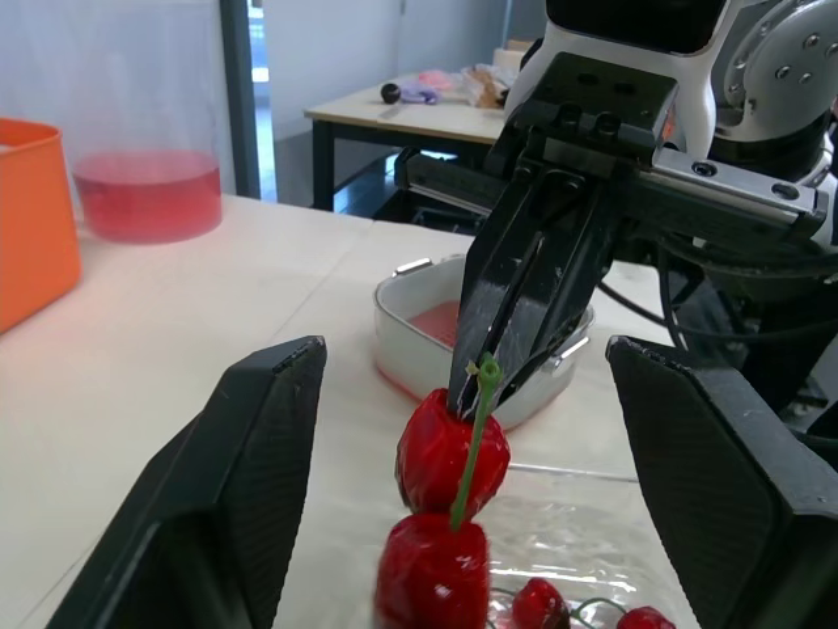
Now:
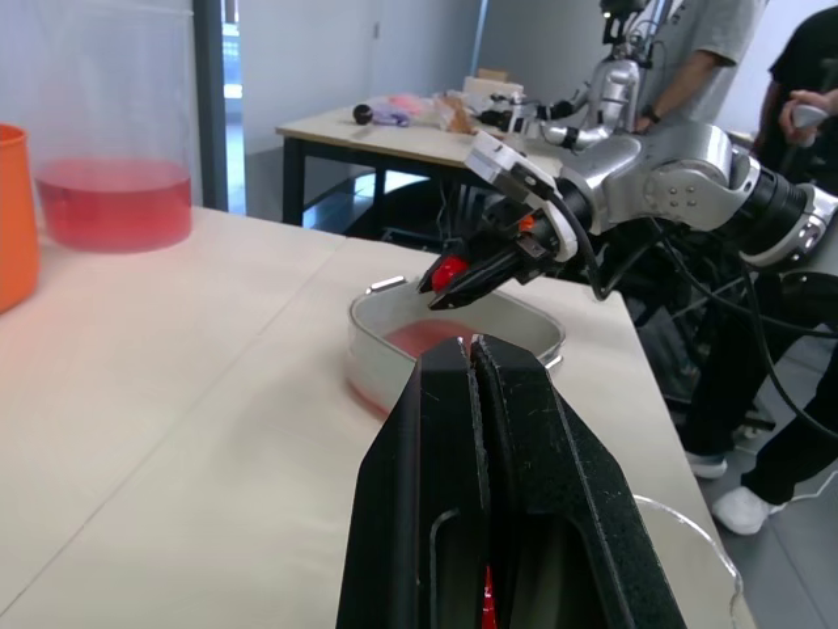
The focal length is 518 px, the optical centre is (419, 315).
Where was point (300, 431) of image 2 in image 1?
[329, 415]
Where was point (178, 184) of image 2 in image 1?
[208, 173]
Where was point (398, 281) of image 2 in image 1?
[424, 263]
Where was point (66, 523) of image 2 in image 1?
[110, 504]
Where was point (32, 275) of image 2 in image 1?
[73, 268]
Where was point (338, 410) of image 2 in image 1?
[366, 394]
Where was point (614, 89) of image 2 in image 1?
hidden
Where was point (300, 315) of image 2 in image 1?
[329, 299]
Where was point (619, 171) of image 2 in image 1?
moved
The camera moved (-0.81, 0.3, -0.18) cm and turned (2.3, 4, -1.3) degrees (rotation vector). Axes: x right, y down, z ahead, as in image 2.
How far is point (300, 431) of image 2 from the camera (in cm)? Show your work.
Same point in image 1: (329, 415)
Lens distortion: small
Corrected for the turn = (329, 415) rotated by (-2.3, -4, 1.3) degrees = (288, 436)
Disparity in x = 288 - 300 = -12 px
Pixels from centre = 288 - 419 = -131 px
Depth = (focal length * move right - pixels from centre * move ahead) / disparity = (518 * (-0.81) - (-131) * (-0.18)) / (-12) = (-419.58 - 23.58) / (-12) = -443.16 / (-12) = 36.9 cm
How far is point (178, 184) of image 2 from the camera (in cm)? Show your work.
Same point in image 1: (208, 173)
Lens distortion: small
Corrected for the turn = (208, 173) rotated by (-2.3, -4, 1.3) degrees = (170, 186)
Disparity in x = 170 - 178 = -8 px, too small to triangulate
Depth by eye ~ 62.6 cm
